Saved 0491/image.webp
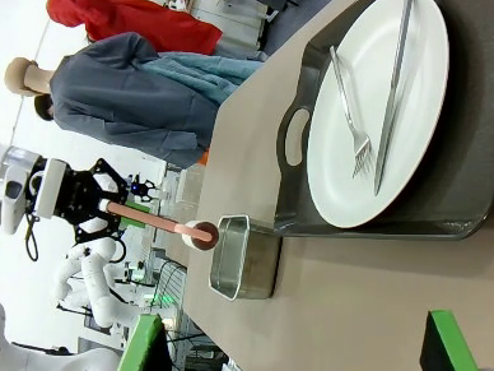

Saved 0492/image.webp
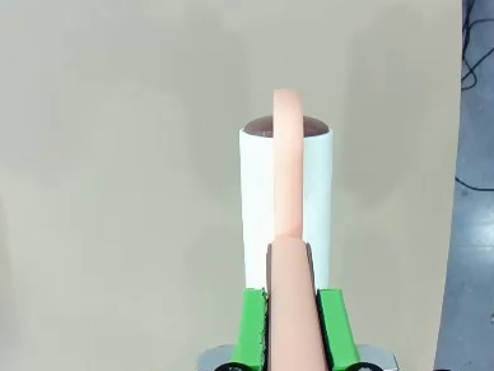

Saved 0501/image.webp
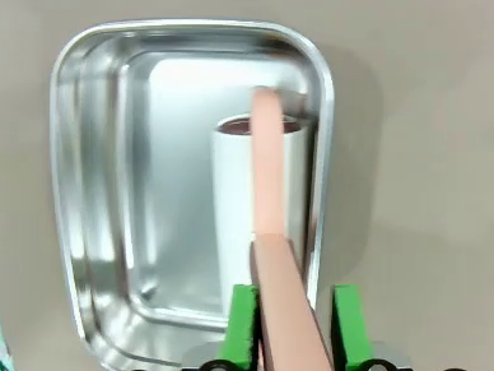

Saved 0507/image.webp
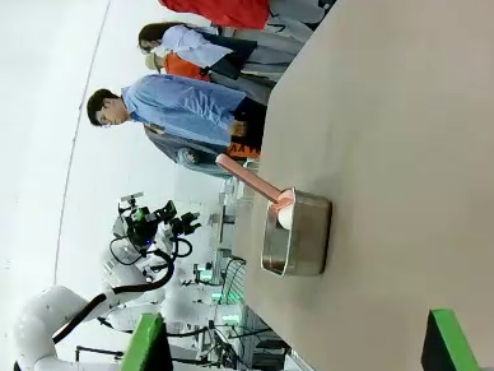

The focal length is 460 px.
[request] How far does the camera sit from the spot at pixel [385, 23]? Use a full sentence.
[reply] Relative to the camera, the spot at pixel [385, 23] sits at a depth of 53.8 cm.
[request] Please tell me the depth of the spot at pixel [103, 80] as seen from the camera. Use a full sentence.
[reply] Looking through the camera, the spot at pixel [103, 80] is about 478.5 cm away.
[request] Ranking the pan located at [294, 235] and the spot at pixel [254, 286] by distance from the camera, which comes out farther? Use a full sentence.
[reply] Of the pair the pan located at [294, 235] and the spot at pixel [254, 286], the one farther out is the spot at pixel [254, 286].
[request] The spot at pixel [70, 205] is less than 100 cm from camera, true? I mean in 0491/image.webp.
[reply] Yep
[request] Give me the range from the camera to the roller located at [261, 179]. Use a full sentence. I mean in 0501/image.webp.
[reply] Looking through the camera, the roller located at [261, 179] is about 18.8 cm away.
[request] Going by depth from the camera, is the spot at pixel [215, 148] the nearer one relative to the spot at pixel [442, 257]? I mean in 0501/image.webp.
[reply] Yep
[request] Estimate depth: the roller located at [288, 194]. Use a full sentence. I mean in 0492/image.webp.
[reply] Seen from the camera, the roller located at [288, 194] lies at a depth of 18.9 cm.
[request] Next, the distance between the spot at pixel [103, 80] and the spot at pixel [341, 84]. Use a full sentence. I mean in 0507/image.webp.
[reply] Between the spot at pixel [103, 80] and the spot at pixel [341, 84], the distance is 455.7 cm.
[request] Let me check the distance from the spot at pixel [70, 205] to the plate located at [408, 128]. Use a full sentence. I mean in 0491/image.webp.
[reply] A straight line from the spot at pixel [70, 205] to the plate located at [408, 128] would be 47.8 cm long.
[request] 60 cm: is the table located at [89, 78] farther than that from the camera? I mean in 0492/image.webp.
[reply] Nope
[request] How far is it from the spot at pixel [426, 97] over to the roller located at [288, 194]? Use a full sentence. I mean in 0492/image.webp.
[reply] The straight-line distance between the spot at pixel [426, 97] and the roller located at [288, 194] is 20.0 cm.
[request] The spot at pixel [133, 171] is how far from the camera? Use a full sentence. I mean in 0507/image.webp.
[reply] The camera is separated from the spot at pixel [133, 171] by 475.9 cm.
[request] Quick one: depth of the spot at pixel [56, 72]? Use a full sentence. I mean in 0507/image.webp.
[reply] The camera depth at the spot at pixel [56, 72] is 469.5 cm.
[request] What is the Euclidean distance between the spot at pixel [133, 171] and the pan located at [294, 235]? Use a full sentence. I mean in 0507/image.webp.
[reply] The actual distance between the spot at pixel [133, 171] and the pan located at [294, 235] is close to 435.2 cm.
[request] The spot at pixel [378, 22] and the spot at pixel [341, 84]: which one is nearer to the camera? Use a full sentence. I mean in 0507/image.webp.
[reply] The spot at pixel [378, 22] and the spot at pixel [341, 84] differ in depth, and the closer of them is the spot at pixel [378, 22].
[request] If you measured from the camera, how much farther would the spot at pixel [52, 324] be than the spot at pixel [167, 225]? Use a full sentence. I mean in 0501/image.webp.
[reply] The depth of the spot at pixel [52, 324] exceeds that of the spot at pixel [167, 225] by 4.2 cm.
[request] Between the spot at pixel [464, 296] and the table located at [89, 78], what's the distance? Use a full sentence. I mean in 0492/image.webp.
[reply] A string stretched from the spot at pixel [464, 296] to the table located at [89, 78] would measure 103.5 cm.
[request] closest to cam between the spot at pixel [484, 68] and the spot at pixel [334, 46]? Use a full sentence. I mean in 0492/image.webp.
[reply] When the spot at pixel [484, 68] and the spot at pixel [334, 46] are compared by distance to the camera, the closer is the spot at pixel [334, 46].
